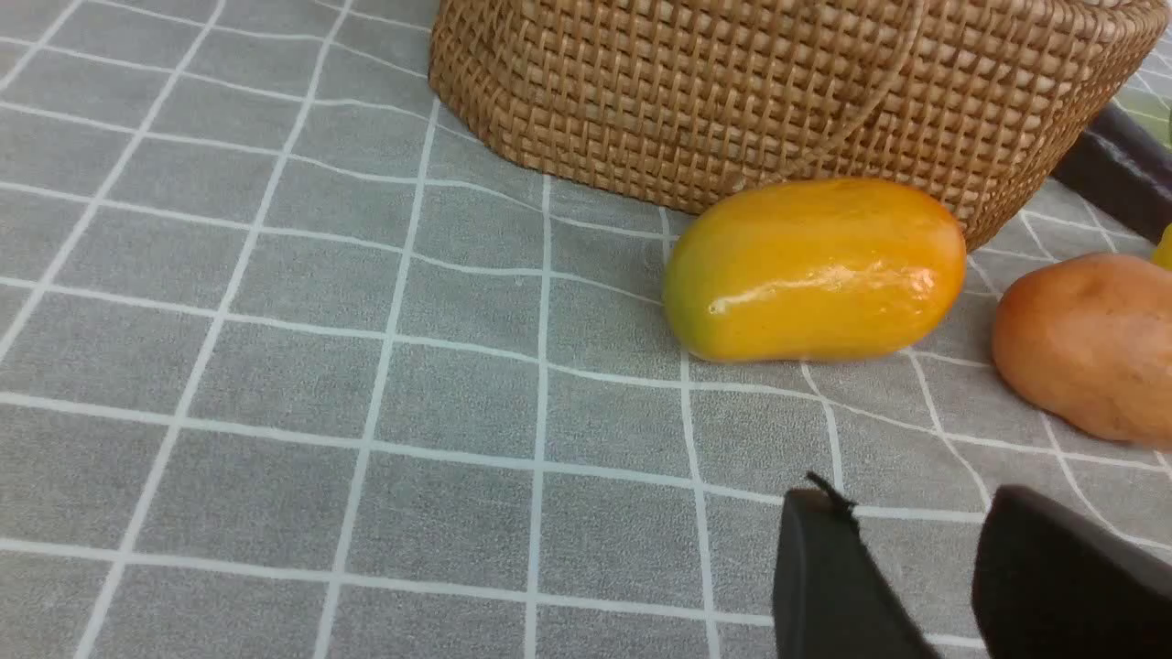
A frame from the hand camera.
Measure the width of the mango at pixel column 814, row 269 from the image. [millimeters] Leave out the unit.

60

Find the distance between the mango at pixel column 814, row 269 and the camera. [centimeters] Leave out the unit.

25.4

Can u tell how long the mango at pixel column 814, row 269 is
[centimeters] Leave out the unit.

10.1

